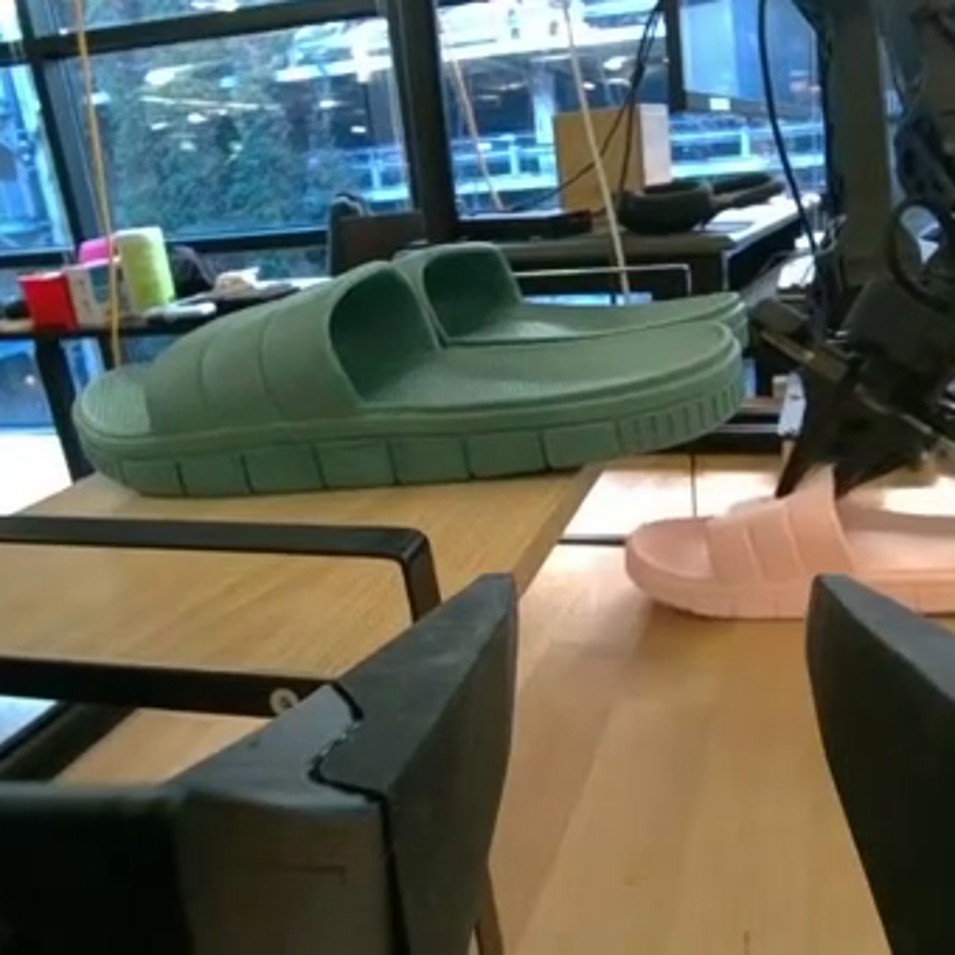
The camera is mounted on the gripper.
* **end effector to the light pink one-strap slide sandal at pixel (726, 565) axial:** 13.8 in.
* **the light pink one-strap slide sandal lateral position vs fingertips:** 2.5 in right.
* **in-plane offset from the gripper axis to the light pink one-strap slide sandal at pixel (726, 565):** 2.5 in right; 6.6 in down.
